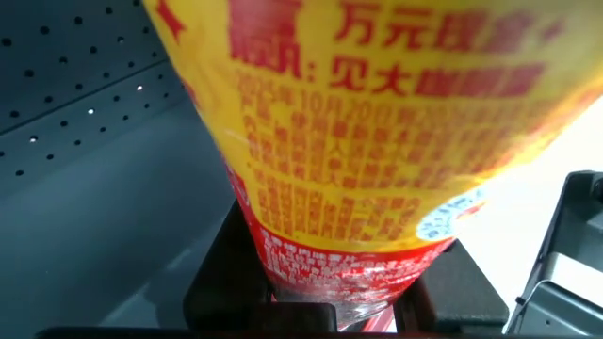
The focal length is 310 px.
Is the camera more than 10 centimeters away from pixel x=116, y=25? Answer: yes
